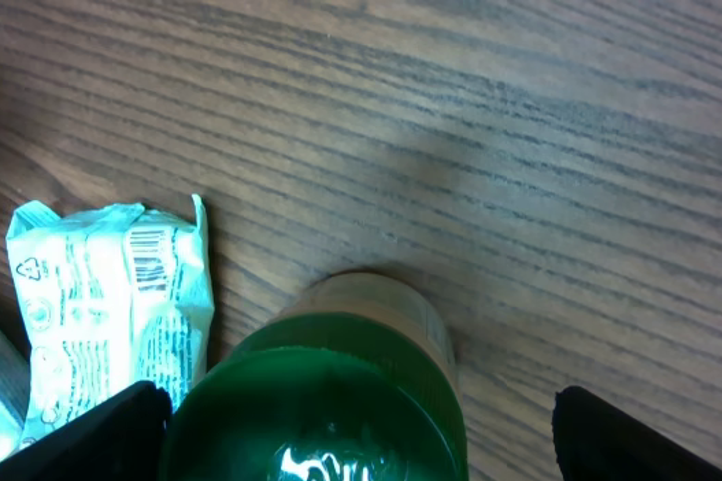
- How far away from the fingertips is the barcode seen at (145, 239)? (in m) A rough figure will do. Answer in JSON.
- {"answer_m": 0.11}
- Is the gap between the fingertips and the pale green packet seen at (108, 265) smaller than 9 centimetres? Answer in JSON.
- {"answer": false}
